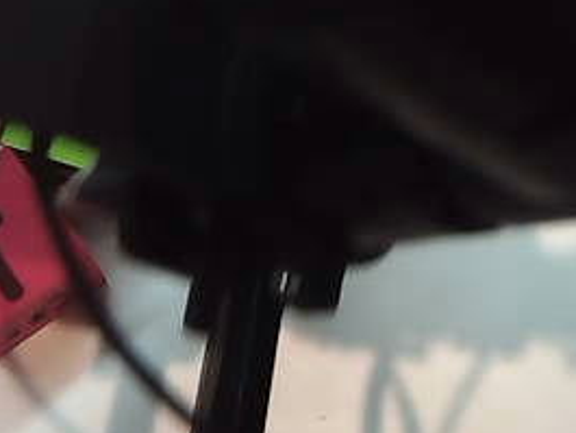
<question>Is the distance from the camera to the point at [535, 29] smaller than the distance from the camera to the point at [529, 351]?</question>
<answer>yep</answer>
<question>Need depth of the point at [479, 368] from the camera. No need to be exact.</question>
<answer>Looks like 16 inches.</answer>
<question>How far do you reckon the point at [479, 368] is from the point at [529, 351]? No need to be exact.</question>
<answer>1 inch or so.</answer>
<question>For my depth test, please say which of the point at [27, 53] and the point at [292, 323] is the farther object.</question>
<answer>I think the point at [292, 323].</answer>
